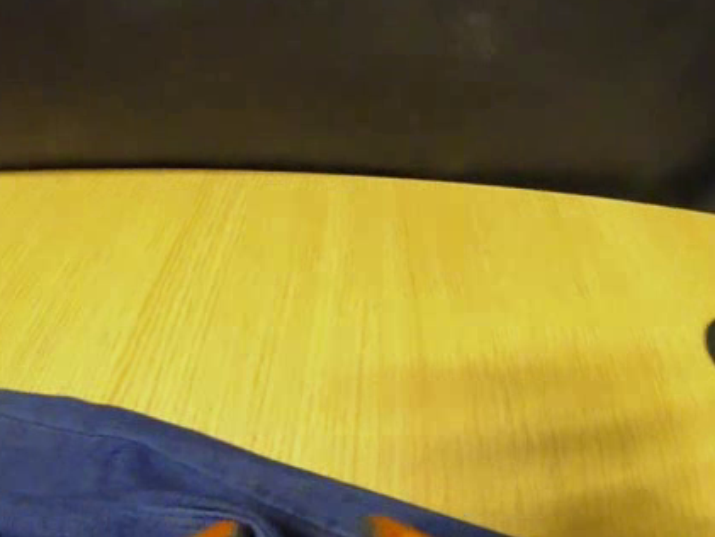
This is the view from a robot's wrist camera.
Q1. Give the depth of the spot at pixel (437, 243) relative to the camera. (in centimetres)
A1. 28.2 centimetres

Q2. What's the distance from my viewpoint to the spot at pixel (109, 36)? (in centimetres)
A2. 27.1 centimetres

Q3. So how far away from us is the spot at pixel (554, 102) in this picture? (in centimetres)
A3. 32.3 centimetres

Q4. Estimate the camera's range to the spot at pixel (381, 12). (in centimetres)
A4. 27.8 centimetres

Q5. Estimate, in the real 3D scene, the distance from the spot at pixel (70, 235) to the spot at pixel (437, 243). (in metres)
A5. 0.198 metres

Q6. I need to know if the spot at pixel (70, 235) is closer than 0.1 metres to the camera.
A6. no

